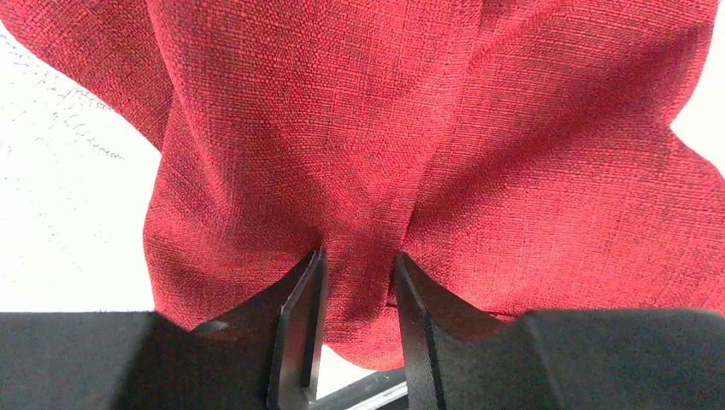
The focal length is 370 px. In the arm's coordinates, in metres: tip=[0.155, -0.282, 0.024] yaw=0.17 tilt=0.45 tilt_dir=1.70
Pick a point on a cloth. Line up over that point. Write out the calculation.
Cloth: pixel (439, 130)
Spot straight below the gripper: (358, 255)
Offset right in the image ≈ 0.028 m
Offset up in the image ≈ 0.051 m
Image right, in the arm's axes = (cos(yaw), sin(yaw)) = (cos(0.17), sin(0.17)) = (0.986, 0.169)
Image up, in the arm's axes = (-sin(yaw), cos(yaw)) = (-0.169, 0.986)
Move = offset right × image right + offset up × image up = 0.028 × (0.986, 0.169) + 0.051 × (-0.169, 0.986) = (0.019, 0.055) m
Goal = tip + move = (0.155, -0.282) + (0.019, 0.055) = (0.174, -0.227) m
Length of the move = √(0.019² + 0.055²) = 0.058 m
Lined up already (within 0.02 m)? 0.058 ≥ 0.02, so no
